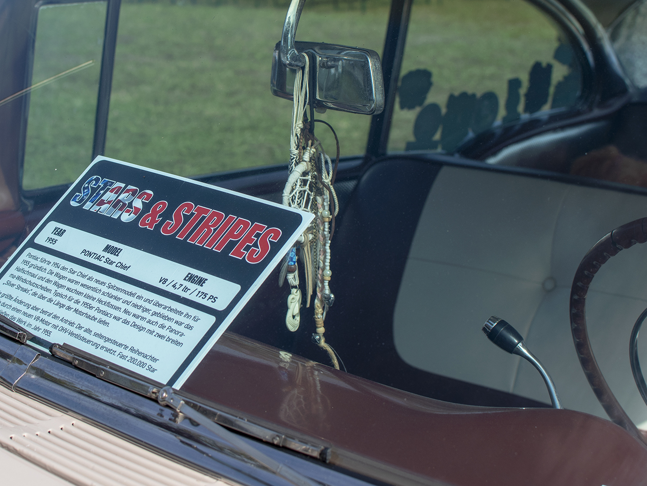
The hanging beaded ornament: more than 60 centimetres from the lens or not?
yes
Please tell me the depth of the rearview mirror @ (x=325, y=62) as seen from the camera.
approximately 152 centimetres
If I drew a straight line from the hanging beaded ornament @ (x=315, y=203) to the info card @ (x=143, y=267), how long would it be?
approximately 26 centimetres
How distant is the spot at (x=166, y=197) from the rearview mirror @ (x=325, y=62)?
approximately 29 centimetres
